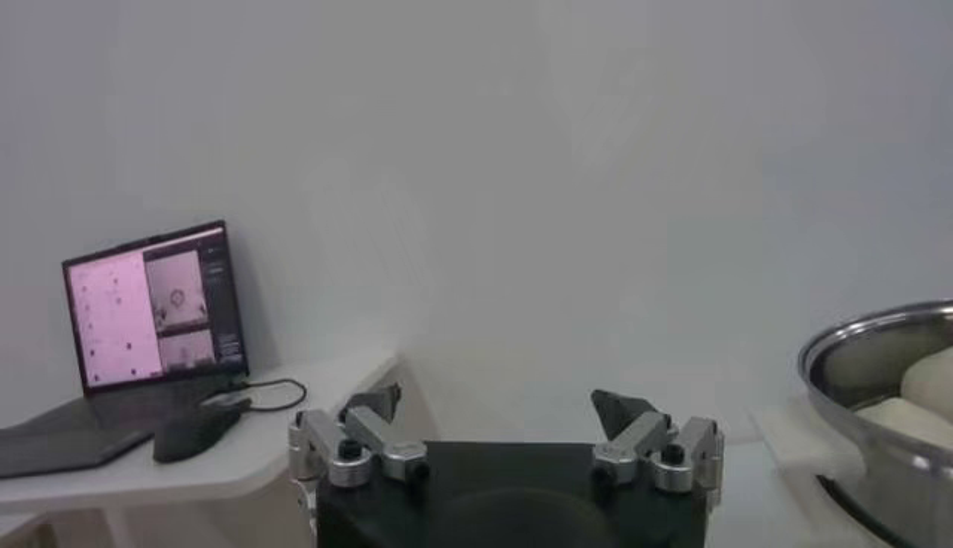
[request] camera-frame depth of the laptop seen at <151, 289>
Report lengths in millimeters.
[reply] 827 mm
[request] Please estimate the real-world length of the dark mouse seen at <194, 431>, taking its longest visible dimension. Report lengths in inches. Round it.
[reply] 4 in
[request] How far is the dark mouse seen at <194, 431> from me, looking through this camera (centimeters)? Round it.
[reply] 52 cm
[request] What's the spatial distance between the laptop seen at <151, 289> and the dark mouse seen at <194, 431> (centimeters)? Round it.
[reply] 42 cm
